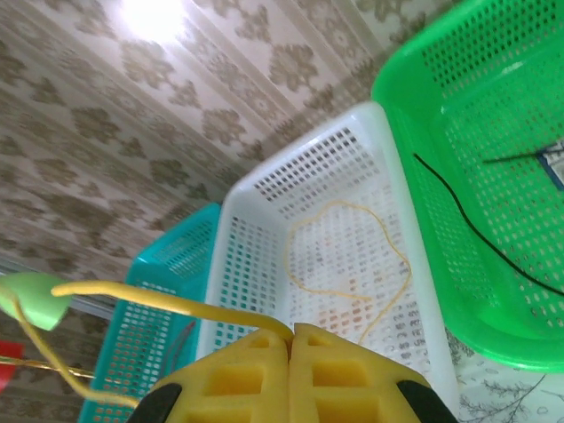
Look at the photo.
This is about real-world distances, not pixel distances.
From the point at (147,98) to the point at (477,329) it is 48.5 centimeters.
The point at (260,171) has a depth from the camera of 49.4 centimeters.
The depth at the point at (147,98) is 49.7 centimeters.
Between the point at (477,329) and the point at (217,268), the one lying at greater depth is the point at (217,268).
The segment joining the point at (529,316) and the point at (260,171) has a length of 34.8 centimeters.
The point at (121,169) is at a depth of 59.5 centimeters.
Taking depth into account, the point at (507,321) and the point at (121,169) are 58.1 centimeters apart.
